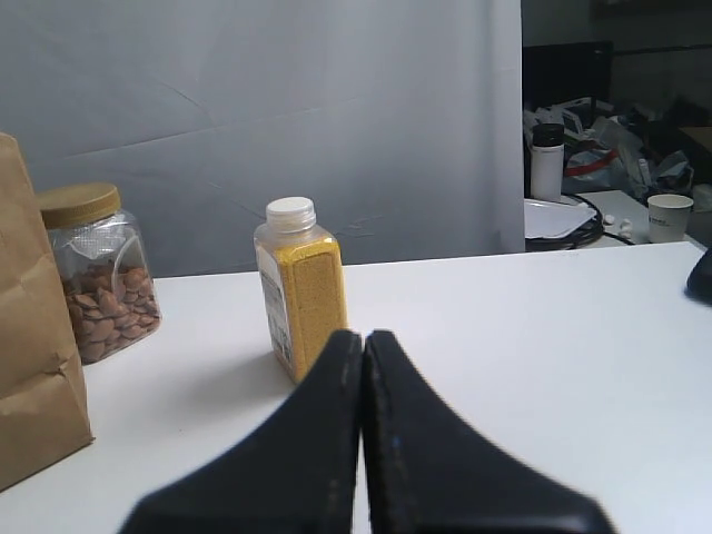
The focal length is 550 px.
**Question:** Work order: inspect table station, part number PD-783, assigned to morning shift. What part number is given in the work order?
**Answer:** PD-783

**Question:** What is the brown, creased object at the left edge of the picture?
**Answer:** A paper bag

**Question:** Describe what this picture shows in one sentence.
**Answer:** A dark gripper reaches over a white table holding a brown paper bag, a clear jar of brown nuts and a bottle with yellow contents, with a grey partition and some clutter behind.

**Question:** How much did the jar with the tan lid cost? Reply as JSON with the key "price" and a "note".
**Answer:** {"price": null, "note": "The photo doesn't show what the jar cost, so I can't tell."}

**Question:** camera to the spot at pixel [171, 357] longer than camera to the spot at pixel [615, 260]? Return a boolean.
**Answer:** false

**Question:** What distance is the spot at pixel [490, 203] from the camera at? A rough figure will do. Tell me briefly.
**Answer:** Roughly 993 mm from the viewpoint.

**Question:** Can you tell how far the bag at [28, 335] is from the camera? A rough figure will do. Tell me briefly.
**Answer:** I'd say 406 mm.

